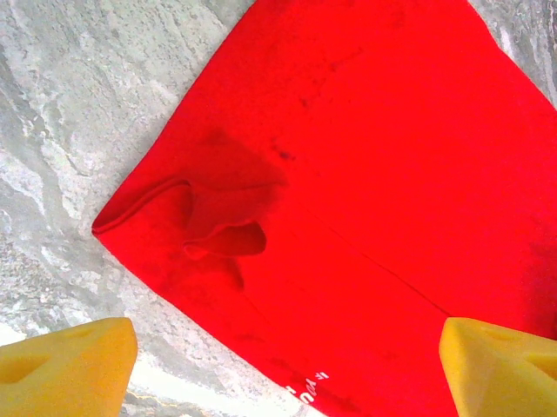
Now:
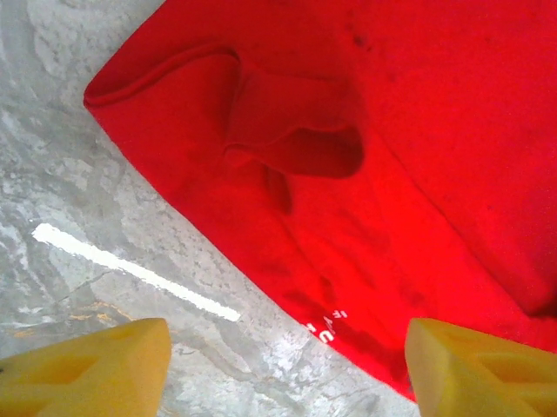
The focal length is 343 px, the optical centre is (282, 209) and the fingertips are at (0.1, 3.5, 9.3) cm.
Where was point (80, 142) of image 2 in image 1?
[92, 259]
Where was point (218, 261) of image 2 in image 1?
[204, 336]
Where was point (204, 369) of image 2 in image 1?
out of view
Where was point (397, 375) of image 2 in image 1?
out of view
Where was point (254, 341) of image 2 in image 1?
[248, 409]
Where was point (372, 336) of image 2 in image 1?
[356, 395]
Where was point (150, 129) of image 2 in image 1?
[138, 243]
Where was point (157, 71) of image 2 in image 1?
[139, 204]
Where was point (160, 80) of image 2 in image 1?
[141, 209]
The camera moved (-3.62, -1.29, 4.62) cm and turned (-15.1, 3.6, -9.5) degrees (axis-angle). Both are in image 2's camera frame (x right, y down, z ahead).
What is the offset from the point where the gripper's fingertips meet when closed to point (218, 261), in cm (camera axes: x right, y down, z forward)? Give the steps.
Match in image 1: (204, 336)
Lens distortion: small
Without the rotation = (204, 336) rotated by (15.1, -3.6, 9.5) degrees = (174, 226)
Parallax in x = 174 - 218 = -44 px
Pixels from centre = 174 - 282 = -108 px
Depth = (focal length * move right - pixels from centre * move ahead) / parallax = (343 * (-3.62) - (-108) * 4.62) / (-44) = (-1241.66 - (-498.96)) / (-44) = -742.7 / (-44) = 16.9 cm
Right of the camera = (x - centre x) * depth / focal length = (218 - 282) * 16.9 / 343 = -3.2 cm
Down from the camera = (y - centre y) * depth / focal length = (261 - 209) * 16.9 / 343 = 2.6 cm
Offset = (right, down, depth) - fingertips = (-3.2, 2.6, 16.9) - (0.1, 3.5, 9.3) = (-3.3, -0.9, 7.6) cm
Is that point where the fingertips would close? no
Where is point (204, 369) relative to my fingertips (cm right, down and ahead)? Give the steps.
Match in image 1: out of view, so can't triangulate
Depth ≈ 18.2 cm
Right of the camera = (x - centre x) * depth / focal length = (204 - 282) * 18.2 / 343 = -4.1 cm
Down from the camera = (y - centre y) * depth / focal length = (369 - 209) * 18.2 / 343 = 8.5 cm
Offset = (right, down, depth) - fingertips = (-4.1, 8.5, 18.2) - (0.1, 3.5, 9.3) = (-4.2, 5.0, 8.9) cm
Is that point where the fingertips would close? no
